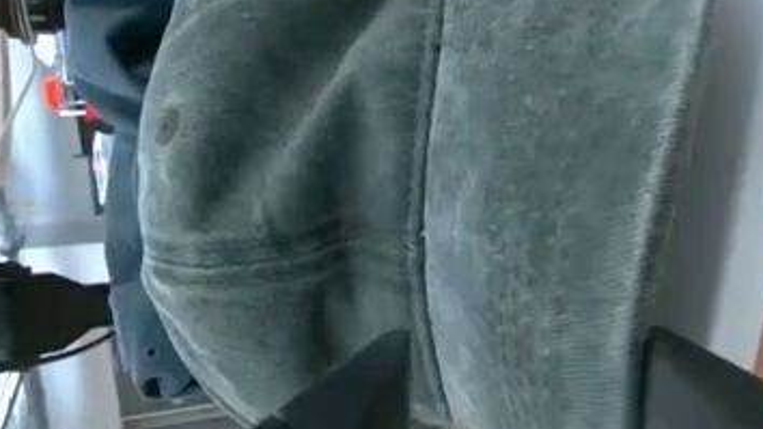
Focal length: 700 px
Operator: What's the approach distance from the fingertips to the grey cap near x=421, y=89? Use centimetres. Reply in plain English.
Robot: The grey cap is 5.5 centimetres ahead.
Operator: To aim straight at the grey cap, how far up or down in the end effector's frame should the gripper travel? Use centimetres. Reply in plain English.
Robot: About 3.3 centimetres up.
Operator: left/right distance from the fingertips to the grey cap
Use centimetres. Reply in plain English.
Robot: Close to 1.7 centimetres left.
